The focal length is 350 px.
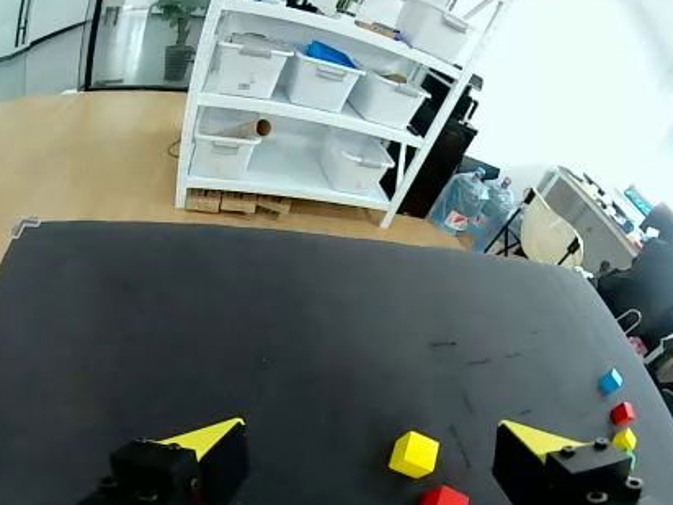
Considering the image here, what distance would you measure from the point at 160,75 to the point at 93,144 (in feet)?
3.842

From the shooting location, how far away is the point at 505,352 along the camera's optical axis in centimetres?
42.3

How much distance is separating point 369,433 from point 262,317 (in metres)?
0.154

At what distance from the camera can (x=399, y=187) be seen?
70.51 inches

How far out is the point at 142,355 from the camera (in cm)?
25.6

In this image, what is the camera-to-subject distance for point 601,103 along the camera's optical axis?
7.386 ft

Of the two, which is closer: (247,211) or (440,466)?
(440,466)

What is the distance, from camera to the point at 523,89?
2.154 m

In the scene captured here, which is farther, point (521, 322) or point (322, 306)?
point (521, 322)

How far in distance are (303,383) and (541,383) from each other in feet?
1.130

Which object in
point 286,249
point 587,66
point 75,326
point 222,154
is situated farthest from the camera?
point 587,66

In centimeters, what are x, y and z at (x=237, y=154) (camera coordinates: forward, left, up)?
(141.5, 43.0, 43.2)

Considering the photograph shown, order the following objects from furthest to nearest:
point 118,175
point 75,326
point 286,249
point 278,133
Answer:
1. point 278,133
2. point 118,175
3. point 286,249
4. point 75,326

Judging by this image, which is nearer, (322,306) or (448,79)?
(322,306)

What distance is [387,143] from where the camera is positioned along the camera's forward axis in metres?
1.867

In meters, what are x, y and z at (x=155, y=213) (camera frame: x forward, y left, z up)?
(1.411, 0.820, 0.200)

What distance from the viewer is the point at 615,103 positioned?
7.361 feet

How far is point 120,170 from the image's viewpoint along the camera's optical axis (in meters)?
1.541

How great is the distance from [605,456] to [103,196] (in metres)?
1.805

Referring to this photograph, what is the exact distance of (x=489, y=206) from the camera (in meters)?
1.992

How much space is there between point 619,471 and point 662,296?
2055 mm

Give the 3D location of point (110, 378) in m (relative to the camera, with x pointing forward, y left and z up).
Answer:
(0.227, 0.192, -0.095)

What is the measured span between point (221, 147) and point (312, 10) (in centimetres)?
72.9
